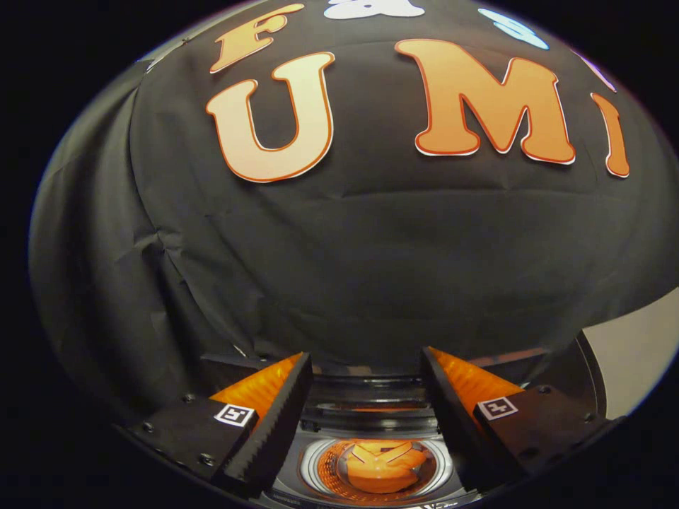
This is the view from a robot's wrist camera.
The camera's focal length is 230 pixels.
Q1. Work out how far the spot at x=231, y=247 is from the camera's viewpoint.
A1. 59.5 centimeters

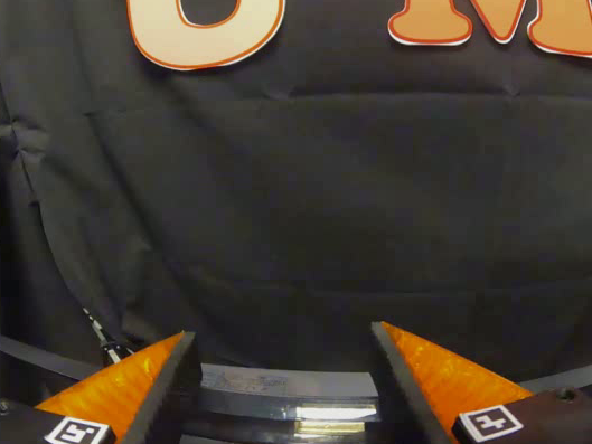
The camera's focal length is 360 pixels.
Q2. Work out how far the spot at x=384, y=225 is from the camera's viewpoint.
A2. 57.4 centimeters

